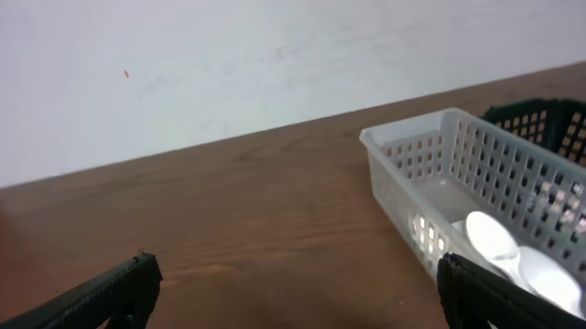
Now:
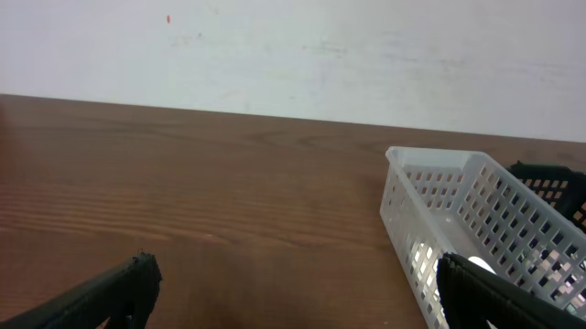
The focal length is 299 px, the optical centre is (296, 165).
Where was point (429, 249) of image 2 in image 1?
[421, 220]
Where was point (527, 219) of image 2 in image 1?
[512, 160]
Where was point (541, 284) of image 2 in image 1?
[543, 220]
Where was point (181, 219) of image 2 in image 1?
[186, 259]
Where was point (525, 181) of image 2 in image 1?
[503, 123]
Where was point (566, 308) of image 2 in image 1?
[572, 239]
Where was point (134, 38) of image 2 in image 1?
[100, 100]
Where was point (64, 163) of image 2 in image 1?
[65, 237]
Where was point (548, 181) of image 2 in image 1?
[526, 116]
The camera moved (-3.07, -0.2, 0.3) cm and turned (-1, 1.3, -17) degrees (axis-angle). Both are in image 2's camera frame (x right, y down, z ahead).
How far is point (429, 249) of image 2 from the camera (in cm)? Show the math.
In image 1: (421, 220)
Lens distortion: small
Corrected for the turn = (421, 220) rotated by (1, -1.3, 17) degrees = (392, 247)
Parallax in x = 392 - 429 = -37 px
Pixels from centre = 392 - 296 = 96 px
Depth = (focal length * move right - pixels from centre * move ahead) / parallax = (299 * (-3.07) - 96 * 0.3) / (-37) = (-917.93 - 28.8) / (-37) = -946.73 / (-37) = 25.6 cm
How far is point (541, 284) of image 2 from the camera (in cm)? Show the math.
In image 1: (543, 220)
Lens distortion: small
Corrected for the turn = (543, 220) rotated by (1, -1.3, 17) degrees = (505, 281)
Parallax in x = 505 - 541 = -36 px
Pixels from centre = 505 - 296 = 209 px
Depth = (focal length * move right - pixels from centre * move ahead) / parallax = (299 * (-3.07) - 209 * 0.3) / (-36) = (-917.93 - 62.7) / (-36) = -980.63 / (-36) = 27.2 cm
